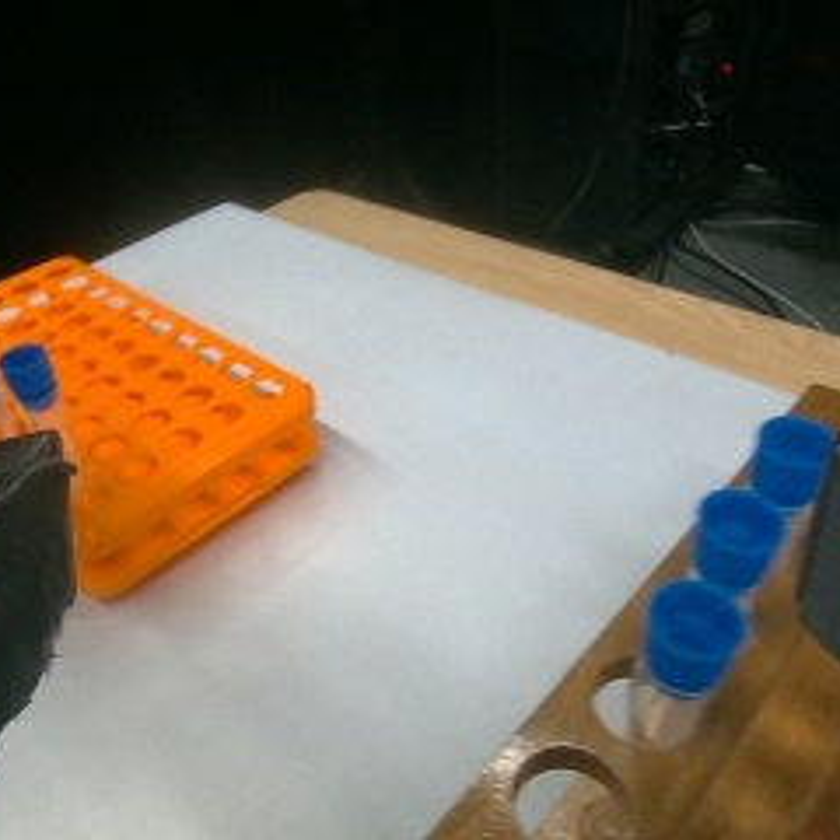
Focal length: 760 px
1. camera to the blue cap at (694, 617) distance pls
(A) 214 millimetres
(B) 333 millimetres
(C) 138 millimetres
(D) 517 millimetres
C
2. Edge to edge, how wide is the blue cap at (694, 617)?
16 millimetres
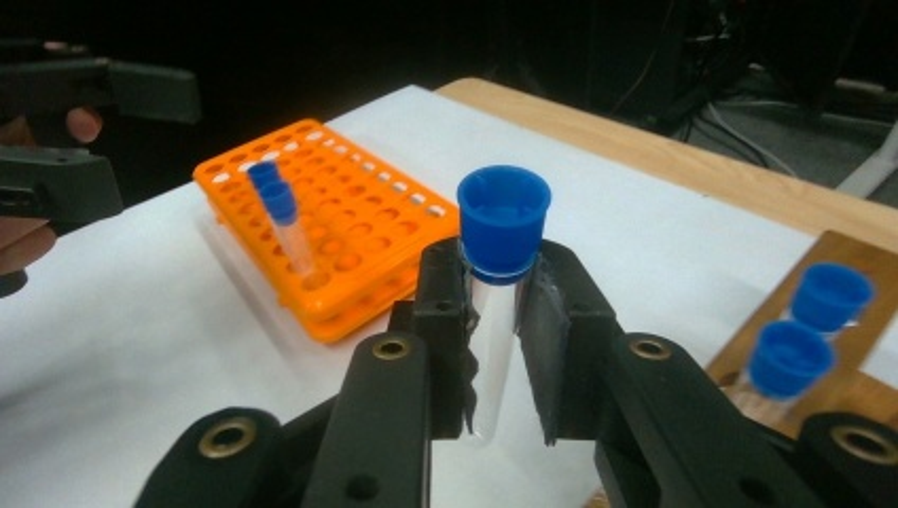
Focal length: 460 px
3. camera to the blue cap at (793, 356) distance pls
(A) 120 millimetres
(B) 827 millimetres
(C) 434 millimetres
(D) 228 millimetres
A
